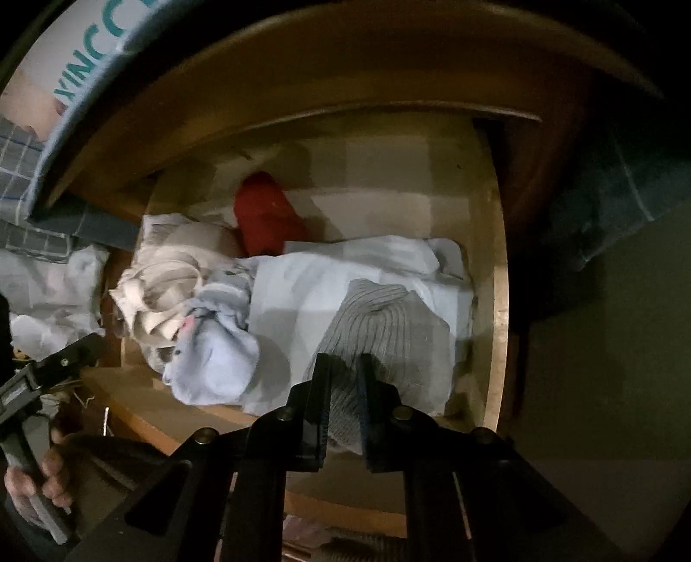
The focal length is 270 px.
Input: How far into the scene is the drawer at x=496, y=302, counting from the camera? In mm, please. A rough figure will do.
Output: 141
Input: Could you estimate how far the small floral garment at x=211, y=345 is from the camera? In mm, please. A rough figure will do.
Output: 126
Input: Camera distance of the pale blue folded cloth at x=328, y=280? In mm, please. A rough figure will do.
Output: 162
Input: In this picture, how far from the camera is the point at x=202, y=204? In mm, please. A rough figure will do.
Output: 312
